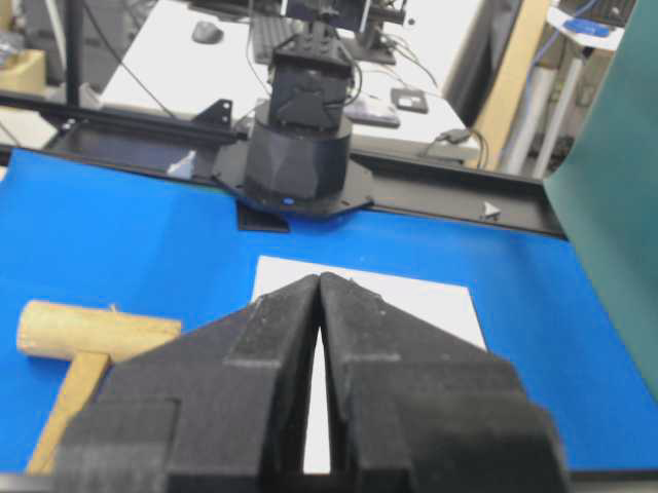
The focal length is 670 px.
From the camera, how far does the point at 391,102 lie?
3.569ft

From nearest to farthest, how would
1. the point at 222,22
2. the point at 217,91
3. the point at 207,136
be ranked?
the point at 207,136
the point at 217,91
the point at 222,22

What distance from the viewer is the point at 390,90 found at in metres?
1.137

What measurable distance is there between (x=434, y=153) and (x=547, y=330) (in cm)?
43.8

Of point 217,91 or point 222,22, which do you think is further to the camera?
point 222,22

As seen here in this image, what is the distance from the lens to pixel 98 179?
68.9 centimetres

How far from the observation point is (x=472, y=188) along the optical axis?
0.846m

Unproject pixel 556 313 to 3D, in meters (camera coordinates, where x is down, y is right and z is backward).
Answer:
(0.055, 0.220, -0.633)

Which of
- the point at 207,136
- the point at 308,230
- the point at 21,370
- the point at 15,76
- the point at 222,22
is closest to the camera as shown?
the point at 21,370

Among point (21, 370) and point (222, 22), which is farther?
point (222, 22)

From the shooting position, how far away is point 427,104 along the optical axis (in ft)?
3.645

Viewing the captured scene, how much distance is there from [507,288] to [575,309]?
6.6 centimetres

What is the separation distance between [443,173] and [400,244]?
197mm

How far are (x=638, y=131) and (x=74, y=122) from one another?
623mm

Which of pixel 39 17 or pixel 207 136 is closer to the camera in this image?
pixel 207 136

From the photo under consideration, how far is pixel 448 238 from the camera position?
0.715m

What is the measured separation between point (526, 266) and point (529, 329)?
111 millimetres

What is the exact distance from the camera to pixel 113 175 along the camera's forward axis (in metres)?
0.701

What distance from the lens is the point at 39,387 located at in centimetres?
44.7

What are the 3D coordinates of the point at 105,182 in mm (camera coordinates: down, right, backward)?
(-76, -226, -688)

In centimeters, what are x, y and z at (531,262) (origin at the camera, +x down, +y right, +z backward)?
(0.7, 21.7, -70.4)

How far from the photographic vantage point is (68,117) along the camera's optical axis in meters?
0.812

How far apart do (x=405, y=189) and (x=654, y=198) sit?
0.328 m
